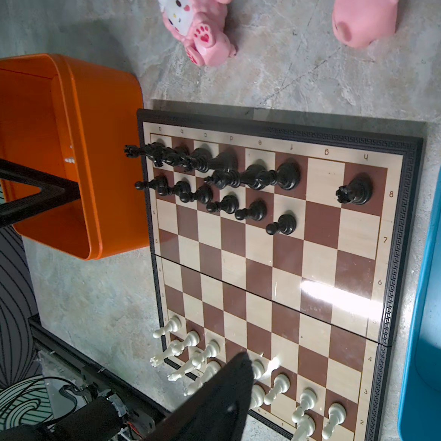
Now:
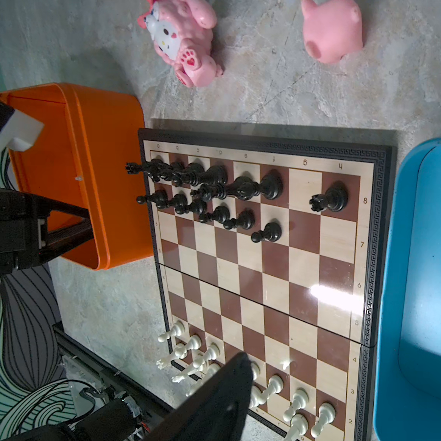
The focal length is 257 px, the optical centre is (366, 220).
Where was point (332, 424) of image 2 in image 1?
[342, 425]
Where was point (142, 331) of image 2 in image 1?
[132, 326]
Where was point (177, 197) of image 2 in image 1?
[180, 185]
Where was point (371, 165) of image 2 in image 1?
[399, 157]
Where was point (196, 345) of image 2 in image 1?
[194, 342]
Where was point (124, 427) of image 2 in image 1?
[108, 427]
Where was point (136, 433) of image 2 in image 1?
[120, 433]
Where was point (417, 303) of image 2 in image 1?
[439, 302]
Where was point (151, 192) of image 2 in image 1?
[150, 178]
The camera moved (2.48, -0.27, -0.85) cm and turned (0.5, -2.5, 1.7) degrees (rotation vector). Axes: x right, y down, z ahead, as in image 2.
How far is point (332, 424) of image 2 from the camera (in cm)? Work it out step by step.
Same point in image 1: (342, 425)
Lens distortion: small, but non-square pixels can throw off triangulation
Depth by eye ≈ 23.8 cm
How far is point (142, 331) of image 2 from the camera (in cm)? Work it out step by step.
Same point in image 1: (132, 326)
Lens distortion: small, but non-square pixels can throw off triangulation
Depth by eye ≈ 39.3 cm
